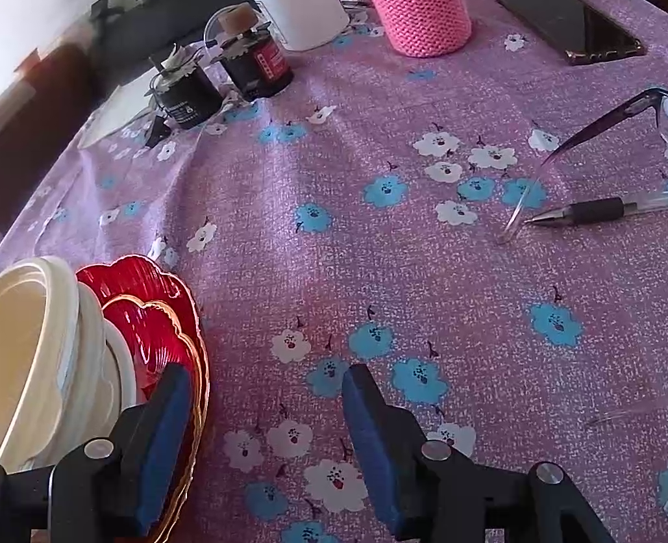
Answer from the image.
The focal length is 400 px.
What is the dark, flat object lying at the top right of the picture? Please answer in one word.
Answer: Smartphone
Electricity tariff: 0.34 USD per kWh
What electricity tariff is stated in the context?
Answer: The stated electricity tariff is 0.34 USD per kWh.
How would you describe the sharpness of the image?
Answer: Somewhat soft and grainy
Camera distance of the spot at (248,180)? (Unit: mm) A rough figure will do.
Answer: 278 mm or so.
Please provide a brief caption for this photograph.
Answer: Household items on a floral tablecloth
Find the distance between the spot at (32,458) and the camera. (Unit: mm) A rough figure will do.
Answer: Somewhere near 79 mm.
I need to know: is the spot at (223,18) over 200 mm from the camera? Write 1 for yes and 0 for no.
Answer: 1
Is the spot at (352,29) nearer to the point the photo was taken from than the plates located at (147,301)? Write 1 for yes and 0 for no.
Answer: 0
